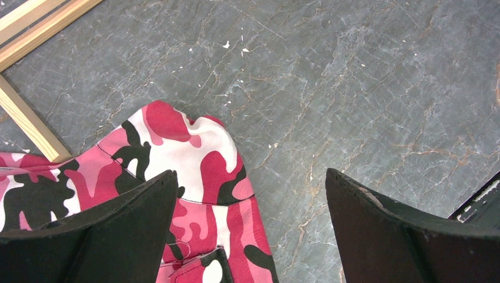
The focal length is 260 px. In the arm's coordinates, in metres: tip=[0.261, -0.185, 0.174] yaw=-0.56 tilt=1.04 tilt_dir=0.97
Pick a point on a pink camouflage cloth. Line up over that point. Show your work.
Pink camouflage cloth: pixel (217, 250)
Spot straight below the gripper: (243, 178)
Error right in the image ≈ -0.028 m
Error up in the image ≈ -0.076 m
Image right, in the arm's axes = (cos(yaw), sin(yaw)) = (cos(-0.56), sin(-0.56)) = (0.847, -0.531)
Image up, in the arm's axes = (-sin(yaw), cos(yaw)) = (0.531, 0.847)
Move = error right × image right + error up × image up = -0.028 × (0.847, -0.531) + (-0.076) × (0.531, 0.847) = (-0.064, -0.050) m
Goal = tip + move = (0.261, -0.185) + (-0.064, -0.050) = (0.197, -0.235) m
Distance to move = √((-0.064)² + (-0.050)²) = 0.081 m
Lined up before moving (within 0.02 m)? 0.081 ≥ 0.02, so no
